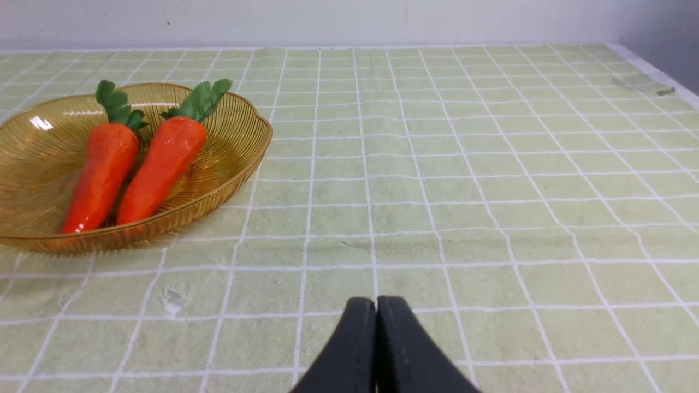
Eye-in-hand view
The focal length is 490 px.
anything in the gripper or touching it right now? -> No, nothing visible.
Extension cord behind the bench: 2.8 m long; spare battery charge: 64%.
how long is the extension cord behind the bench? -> 2.8 m
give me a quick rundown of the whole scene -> A table is covered with a pale green cloth with a grid of white lines. An amber dish on the left holds two red-orange carrots with green tops, and most of the cloth is otherwise clear. The dark tip of the gripper comes in from the bottom edge.
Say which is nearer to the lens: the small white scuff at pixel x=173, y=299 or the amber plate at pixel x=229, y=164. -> The small white scuff.
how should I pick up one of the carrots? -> Close the fingers across the thick part of its body rather than pulling on the leafy top, and keep clear of the dish's rim.
